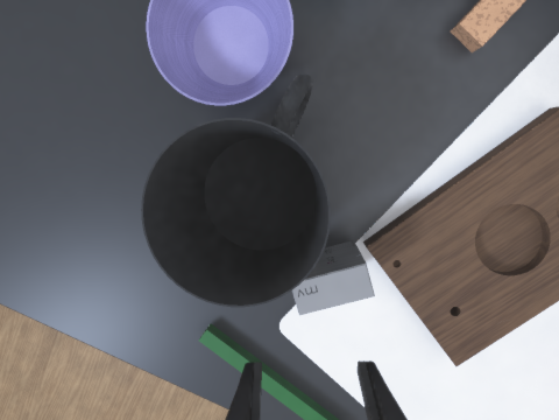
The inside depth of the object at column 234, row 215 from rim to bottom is 105 millimeters.
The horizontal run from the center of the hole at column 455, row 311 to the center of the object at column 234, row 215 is 163 millimeters.
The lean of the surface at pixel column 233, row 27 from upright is 90 degrees.
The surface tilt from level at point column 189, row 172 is 88 degrees.
